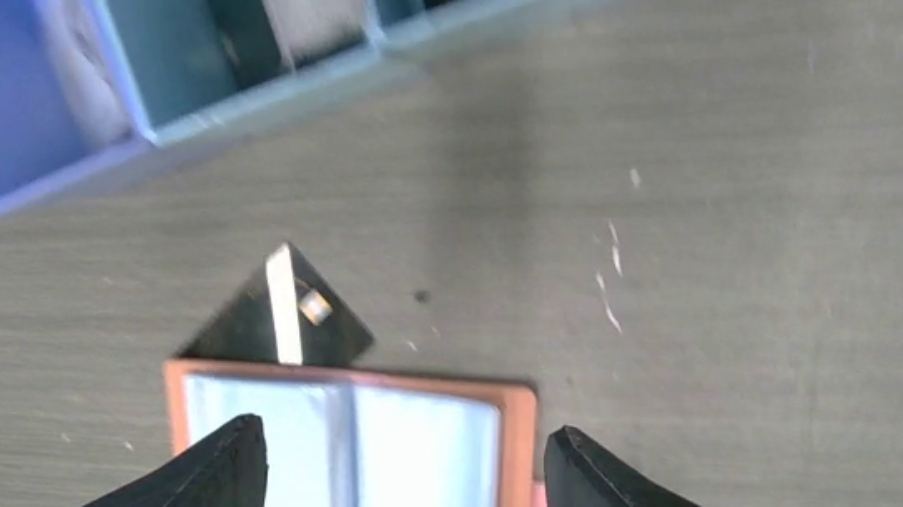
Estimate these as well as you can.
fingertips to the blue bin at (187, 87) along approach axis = 13.1 cm.
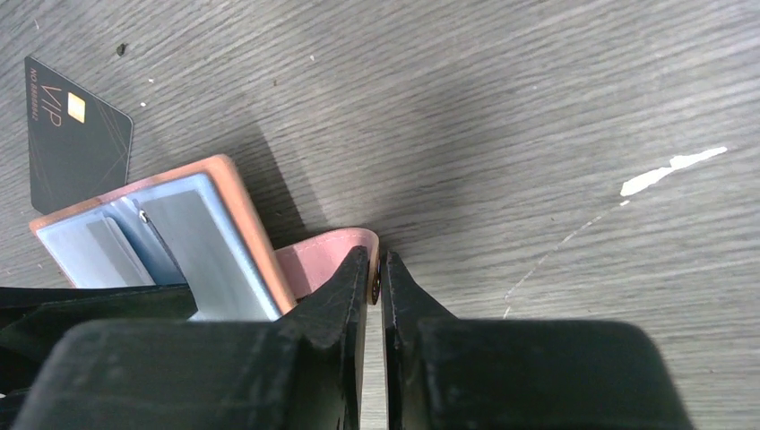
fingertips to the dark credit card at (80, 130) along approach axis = 5.5 cm.
